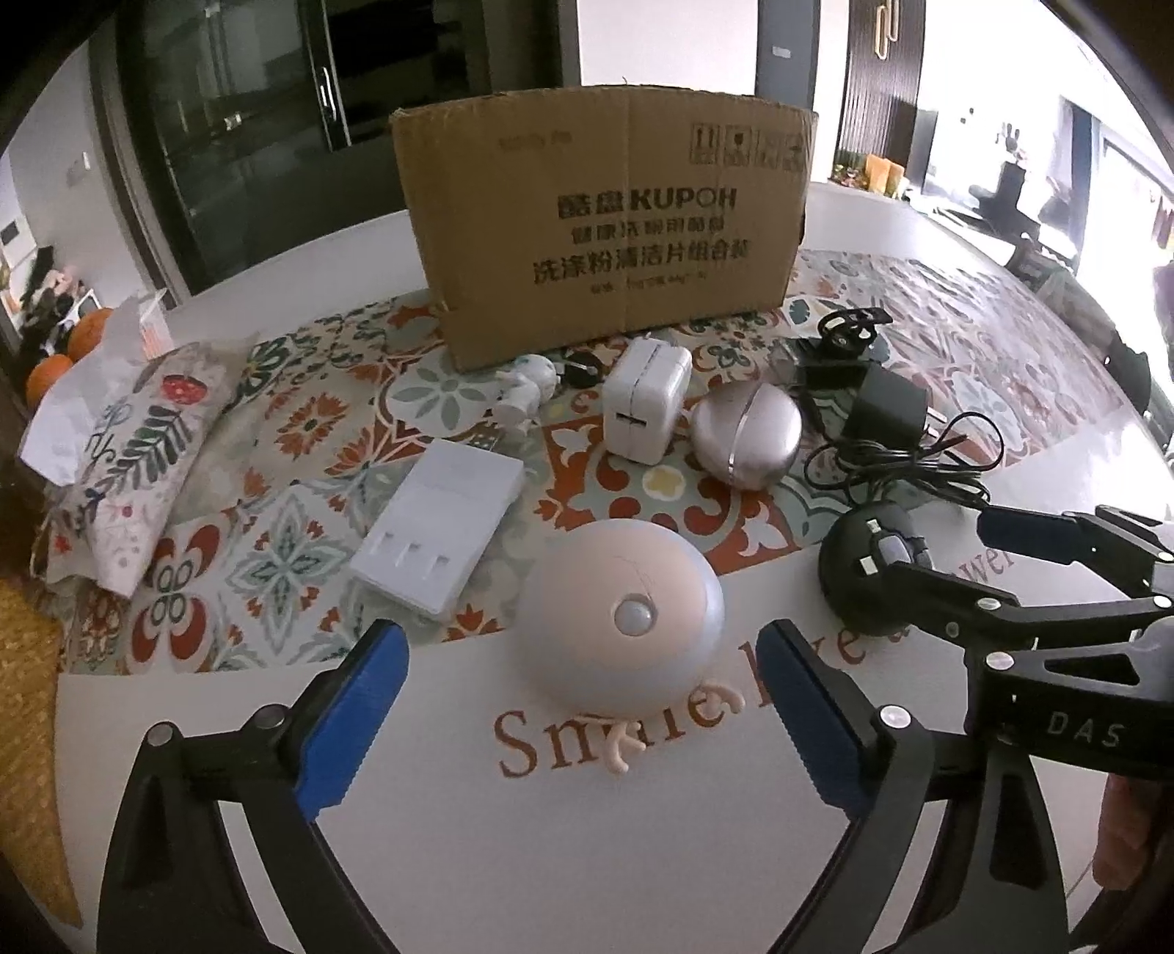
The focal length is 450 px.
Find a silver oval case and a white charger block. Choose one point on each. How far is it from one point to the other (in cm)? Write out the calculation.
Silver oval case: pixel (748, 434), depth: about 18.0 cm
White charger block: pixel (646, 400), depth: about 17.4 cm
Offset across the image: about 4.6 cm
Depth offset = 18.0 - 17.4 = 0.6 cm
Total distance = sqrt(offset across the image^2 + depth offset^2) = sqrt(4.6^2 + 0.6^2) = 4.6 cm
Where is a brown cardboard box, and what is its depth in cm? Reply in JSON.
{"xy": [608, 219], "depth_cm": 19.5}
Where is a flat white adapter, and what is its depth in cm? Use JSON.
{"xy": [439, 535], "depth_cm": 17.2}
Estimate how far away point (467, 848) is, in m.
0.117
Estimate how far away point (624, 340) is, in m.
0.265
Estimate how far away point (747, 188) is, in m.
0.197
